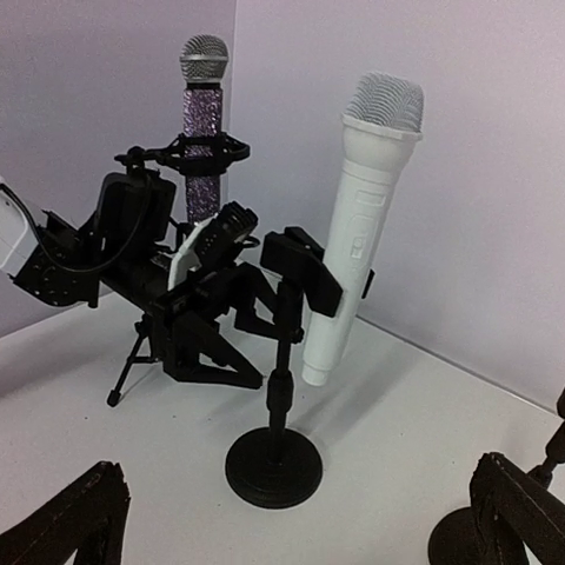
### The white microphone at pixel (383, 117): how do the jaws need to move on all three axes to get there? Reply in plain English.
48 millimeters right, 78 millimeters up and 162 millimeters forward from the fingertips.

